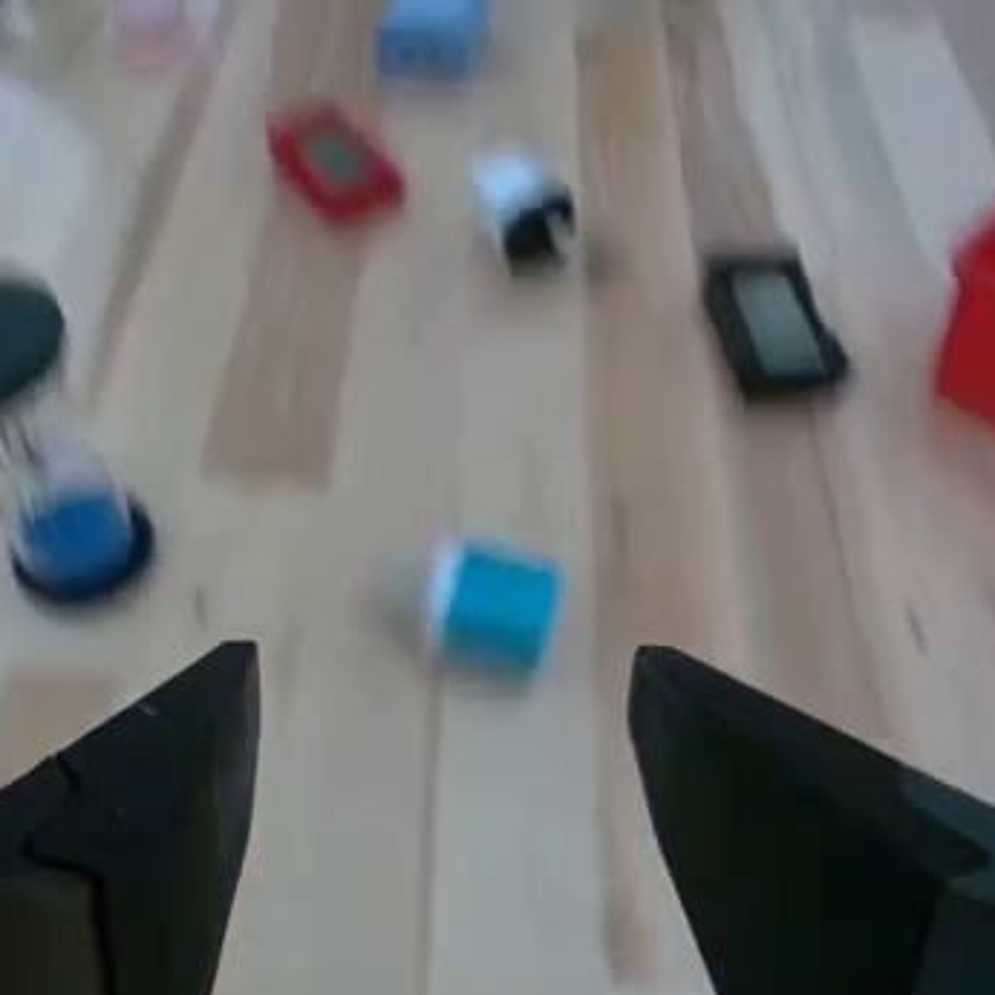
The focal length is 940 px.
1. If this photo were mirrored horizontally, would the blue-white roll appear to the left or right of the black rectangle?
right
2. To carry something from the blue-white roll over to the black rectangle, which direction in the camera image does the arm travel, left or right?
right
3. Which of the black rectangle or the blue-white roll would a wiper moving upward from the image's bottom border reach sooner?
the blue-white roll
